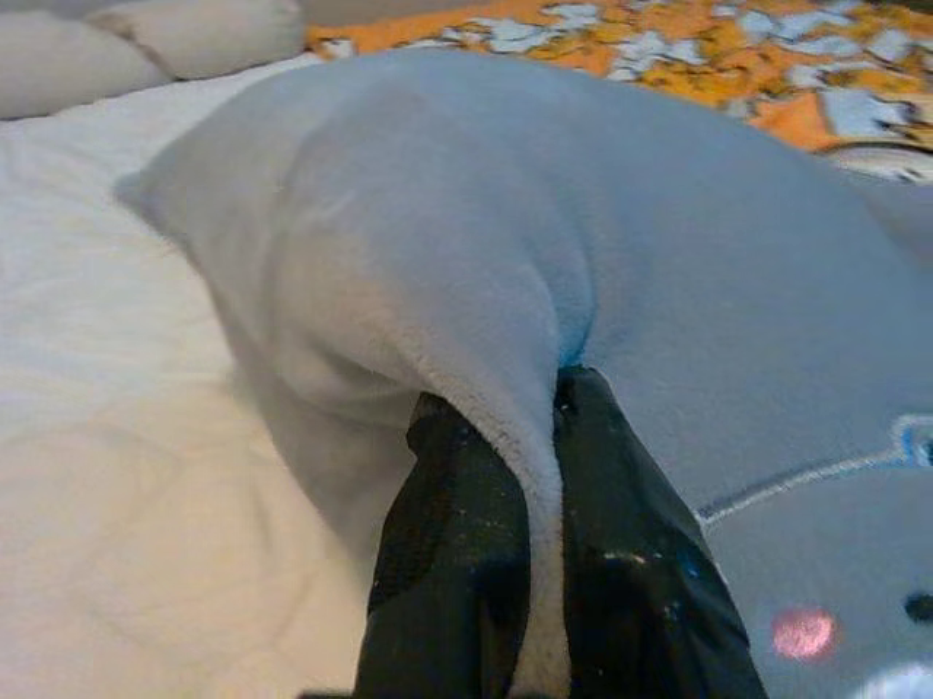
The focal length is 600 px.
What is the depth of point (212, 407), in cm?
38.8
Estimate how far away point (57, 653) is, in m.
0.27
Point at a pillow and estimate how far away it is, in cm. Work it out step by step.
Pixel: (196, 37)
Edge pixels: (126, 39), (302, 39)
Apparent size = 302 - 126 = 176 px
Real size ≈ 26.0 cm
Distance from the camera = focal length * real size / apparent size = 600 * 26.0 / 176 = 88.6 cm
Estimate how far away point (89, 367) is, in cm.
42.4
